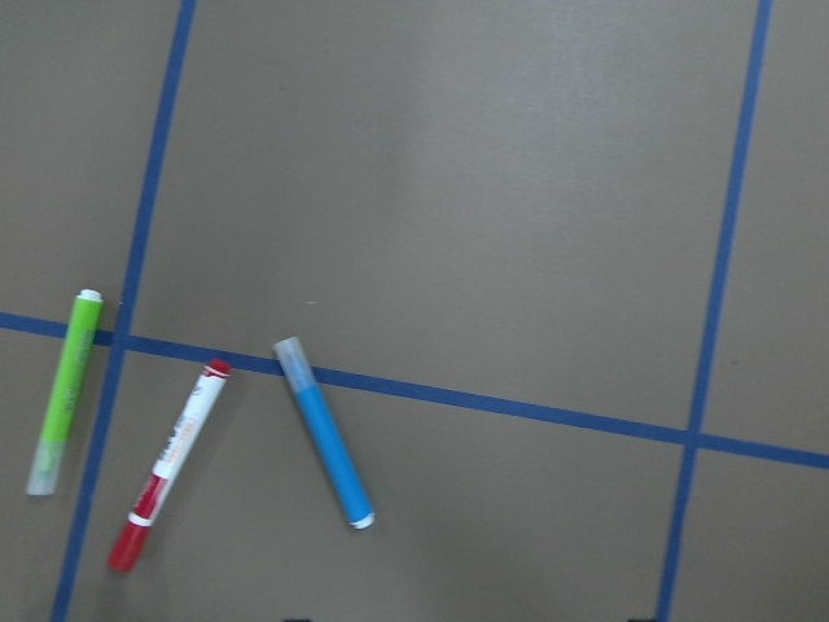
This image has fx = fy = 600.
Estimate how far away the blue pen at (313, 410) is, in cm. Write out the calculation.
True size ≈ 13.7 cm
Edges: (283, 341), (366, 527)
Size in pixels = √((366 − 283)² + (527 − 341)²) = 204 px
Distance = focal length × true size ÷ size in pixels = 600 × 13.7 ÷ 204 = 40.3 cm
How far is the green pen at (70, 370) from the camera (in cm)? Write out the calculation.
True size ≈ 13.7 cm
Edges: (38, 494), (91, 291)
Size in pixels = √((91 − 38)² + (494 − 291)²) = 210 px
Distance = focal length × true size ÷ size in pixels = 600 × 13.7 ÷ 210 = 39.1 cm
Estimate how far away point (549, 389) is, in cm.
42.6
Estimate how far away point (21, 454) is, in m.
0.405
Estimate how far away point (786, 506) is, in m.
0.430
